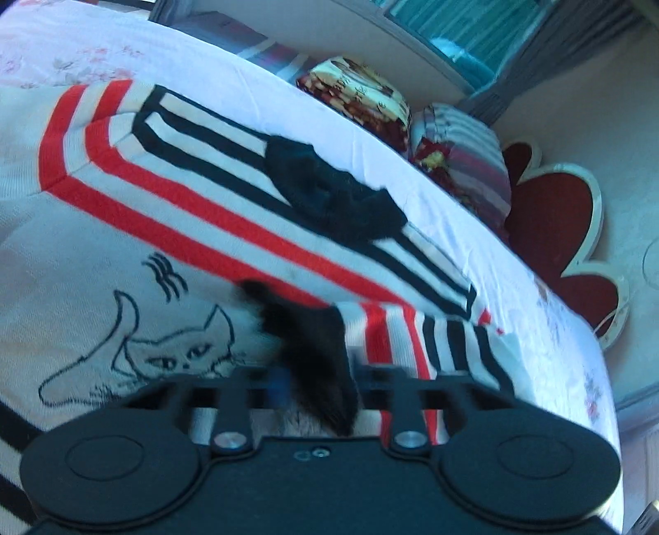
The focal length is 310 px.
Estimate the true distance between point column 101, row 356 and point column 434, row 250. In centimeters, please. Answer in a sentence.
Point column 434, row 250 lies at a distance from point column 101, row 356 of about 30.2 cm.
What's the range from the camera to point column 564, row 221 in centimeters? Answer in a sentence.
Measured from the camera, point column 564, row 221 is 111.0 cm away.
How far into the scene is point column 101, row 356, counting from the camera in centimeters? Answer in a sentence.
By my estimate, point column 101, row 356 is 10.5 cm from the camera.
